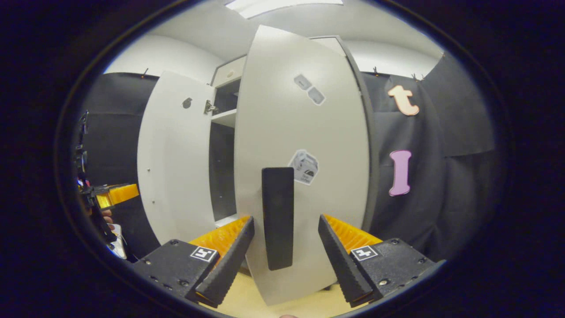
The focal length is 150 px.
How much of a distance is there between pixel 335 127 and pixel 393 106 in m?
0.792

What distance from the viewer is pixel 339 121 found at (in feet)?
0.733

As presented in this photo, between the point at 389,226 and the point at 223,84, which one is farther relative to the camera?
the point at 389,226

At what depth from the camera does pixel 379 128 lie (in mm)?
670

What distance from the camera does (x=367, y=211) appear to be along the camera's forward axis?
251mm

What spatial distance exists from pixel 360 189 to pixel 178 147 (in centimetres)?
50.0

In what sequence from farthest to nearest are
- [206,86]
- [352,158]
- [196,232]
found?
[206,86] > [196,232] > [352,158]

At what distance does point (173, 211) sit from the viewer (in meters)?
0.302

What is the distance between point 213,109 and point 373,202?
61.6 cm

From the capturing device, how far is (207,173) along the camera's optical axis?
460 mm

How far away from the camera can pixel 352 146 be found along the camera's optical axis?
0.771ft

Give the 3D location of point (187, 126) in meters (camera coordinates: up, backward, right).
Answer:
(0.137, -0.373, -0.318)

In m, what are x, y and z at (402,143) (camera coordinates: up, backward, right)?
(0.127, -0.597, 0.693)

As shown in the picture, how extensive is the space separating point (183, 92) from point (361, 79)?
1.756 feet

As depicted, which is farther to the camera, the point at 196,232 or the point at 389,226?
the point at 389,226

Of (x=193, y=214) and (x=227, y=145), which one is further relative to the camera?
(x=227, y=145)

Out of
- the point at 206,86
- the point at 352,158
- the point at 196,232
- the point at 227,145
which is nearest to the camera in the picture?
the point at 352,158

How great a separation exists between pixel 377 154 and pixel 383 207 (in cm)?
66.4

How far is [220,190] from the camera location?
518 millimetres

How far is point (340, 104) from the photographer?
225mm

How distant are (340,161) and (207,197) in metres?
0.455

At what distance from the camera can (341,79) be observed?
0.230 metres

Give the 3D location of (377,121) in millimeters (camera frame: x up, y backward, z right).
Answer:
(277, -677, 558)
